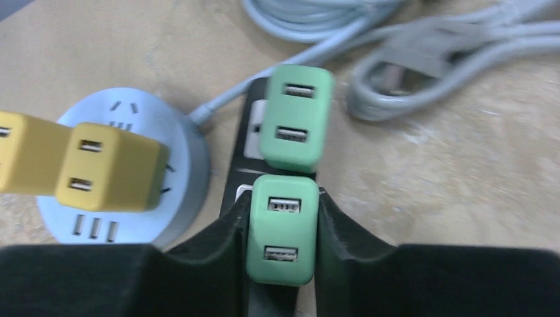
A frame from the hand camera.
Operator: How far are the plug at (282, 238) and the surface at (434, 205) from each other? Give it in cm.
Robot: 11.0 centimeters
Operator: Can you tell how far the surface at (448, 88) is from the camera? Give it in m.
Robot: 0.163 meters
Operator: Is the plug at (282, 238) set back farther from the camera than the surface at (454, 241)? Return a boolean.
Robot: false
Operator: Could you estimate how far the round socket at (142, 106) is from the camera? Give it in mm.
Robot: 179 millimeters
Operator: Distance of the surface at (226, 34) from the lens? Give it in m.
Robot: 0.211 meters
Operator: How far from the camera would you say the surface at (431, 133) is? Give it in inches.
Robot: 7.0 inches
